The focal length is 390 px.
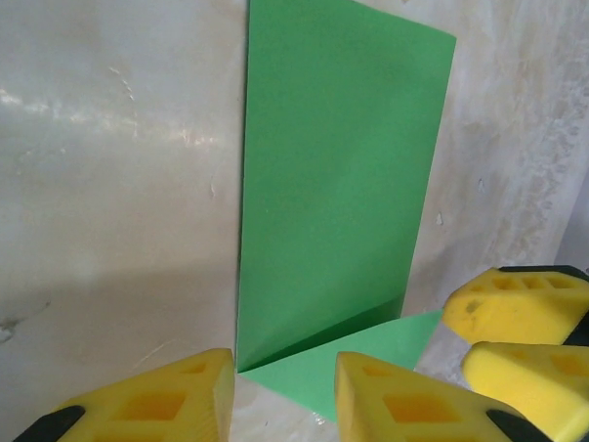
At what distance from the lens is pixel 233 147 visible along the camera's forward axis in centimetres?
8.7

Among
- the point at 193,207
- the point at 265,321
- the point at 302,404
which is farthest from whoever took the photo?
the point at 302,404

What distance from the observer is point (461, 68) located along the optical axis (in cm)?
16.2

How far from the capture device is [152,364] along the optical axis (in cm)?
8.7

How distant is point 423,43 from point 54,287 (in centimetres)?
13.3

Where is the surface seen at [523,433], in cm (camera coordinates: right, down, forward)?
(3.5, 3.2, 5.8)

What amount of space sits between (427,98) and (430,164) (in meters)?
0.030

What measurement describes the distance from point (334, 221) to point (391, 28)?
61 millimetres

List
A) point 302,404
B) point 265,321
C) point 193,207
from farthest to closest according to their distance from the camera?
1. point 302,404
2. point 265,321
3. point 193,207

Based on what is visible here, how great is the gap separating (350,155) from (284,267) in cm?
4.0

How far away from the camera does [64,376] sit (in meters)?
0.072

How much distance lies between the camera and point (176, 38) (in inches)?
2.79

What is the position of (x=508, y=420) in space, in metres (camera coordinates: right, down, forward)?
(0.034, 0.032, 0.062)

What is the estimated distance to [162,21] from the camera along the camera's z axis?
0.068 metres

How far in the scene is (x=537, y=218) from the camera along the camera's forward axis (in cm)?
38.0

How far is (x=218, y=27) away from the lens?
77 mm

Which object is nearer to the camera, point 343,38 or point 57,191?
point 57,191

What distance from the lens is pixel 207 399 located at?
67 millimetres

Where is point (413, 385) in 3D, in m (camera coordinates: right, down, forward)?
(0.023, 0.031, 0.073)

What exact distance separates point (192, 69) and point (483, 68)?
15.3 cm

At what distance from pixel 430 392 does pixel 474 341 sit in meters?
0.127

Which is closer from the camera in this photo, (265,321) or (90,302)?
(90,302)

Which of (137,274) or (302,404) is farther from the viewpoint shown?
(302,404)
